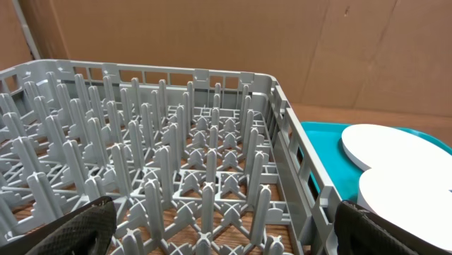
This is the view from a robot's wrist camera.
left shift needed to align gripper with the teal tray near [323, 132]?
No
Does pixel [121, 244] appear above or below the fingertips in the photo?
Below
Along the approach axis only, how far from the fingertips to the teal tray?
35.1 cm
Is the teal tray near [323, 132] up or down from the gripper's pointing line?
Down
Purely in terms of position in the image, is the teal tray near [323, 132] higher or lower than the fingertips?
Higher
